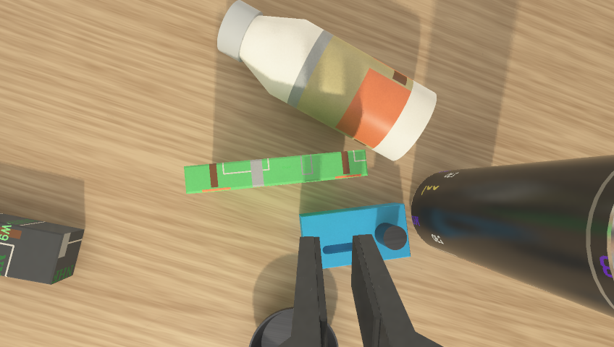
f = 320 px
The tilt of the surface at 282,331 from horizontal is 0 deg.
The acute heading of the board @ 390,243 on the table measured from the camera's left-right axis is 6 deg.
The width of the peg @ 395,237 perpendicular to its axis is 13 mm.
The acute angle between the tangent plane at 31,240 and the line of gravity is 90 deg.
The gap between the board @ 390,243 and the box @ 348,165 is 19 mm.
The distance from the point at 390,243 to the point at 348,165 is 59 mm.
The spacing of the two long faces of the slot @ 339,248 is 5 mm.
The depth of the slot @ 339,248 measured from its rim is 6 mm.
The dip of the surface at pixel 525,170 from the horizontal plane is 90 deg.
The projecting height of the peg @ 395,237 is 16 mm.
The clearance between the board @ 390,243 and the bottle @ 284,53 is 27 mm.
